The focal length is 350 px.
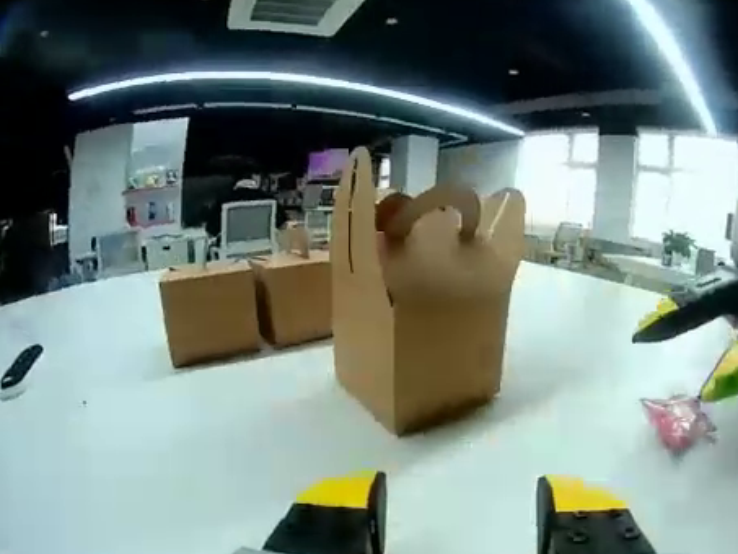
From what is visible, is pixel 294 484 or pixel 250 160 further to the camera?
pixel 250 160

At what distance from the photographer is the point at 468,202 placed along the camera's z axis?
212 millimetres

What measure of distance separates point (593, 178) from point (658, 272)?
10.387 ft

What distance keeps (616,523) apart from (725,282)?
0.829 ft

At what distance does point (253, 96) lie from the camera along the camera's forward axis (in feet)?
13.528

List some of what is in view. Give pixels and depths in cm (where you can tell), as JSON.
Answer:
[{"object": "opened paper box", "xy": [419, 298], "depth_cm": 19.6}, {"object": "white counter", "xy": [118, 453]}]

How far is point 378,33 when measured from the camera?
2.529m

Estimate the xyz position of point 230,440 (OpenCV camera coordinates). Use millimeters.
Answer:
(-96, 100, 194)

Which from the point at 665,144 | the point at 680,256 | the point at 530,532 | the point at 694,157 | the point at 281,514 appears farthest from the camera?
the point at 665,144

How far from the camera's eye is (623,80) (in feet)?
8.200

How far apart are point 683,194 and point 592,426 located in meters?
4.889

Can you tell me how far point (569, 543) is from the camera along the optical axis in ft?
0.173

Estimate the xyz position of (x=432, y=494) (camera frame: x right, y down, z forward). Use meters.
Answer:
(0.027, 0.110, 0.148)

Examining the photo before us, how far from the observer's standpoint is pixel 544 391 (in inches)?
9.62

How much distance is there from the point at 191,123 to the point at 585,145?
5795 millimetres

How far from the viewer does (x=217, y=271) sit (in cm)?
31.7

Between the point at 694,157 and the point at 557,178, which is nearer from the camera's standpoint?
the point at 694,157

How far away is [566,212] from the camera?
4522 mm
